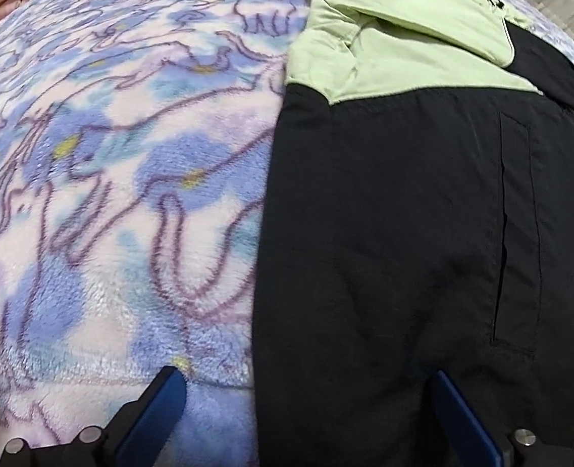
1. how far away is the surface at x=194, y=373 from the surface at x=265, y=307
3.2 cm.
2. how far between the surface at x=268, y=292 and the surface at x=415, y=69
16.5 cm.
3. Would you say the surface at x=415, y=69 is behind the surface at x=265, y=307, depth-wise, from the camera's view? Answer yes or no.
Yes.
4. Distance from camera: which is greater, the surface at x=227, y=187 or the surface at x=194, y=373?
The surface at x=227, y=187.
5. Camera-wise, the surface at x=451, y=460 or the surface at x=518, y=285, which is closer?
The surface at x=451, y=460.
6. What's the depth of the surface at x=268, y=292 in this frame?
9.9 cm.
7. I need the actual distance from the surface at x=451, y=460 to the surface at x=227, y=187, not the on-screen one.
13.2 cm.
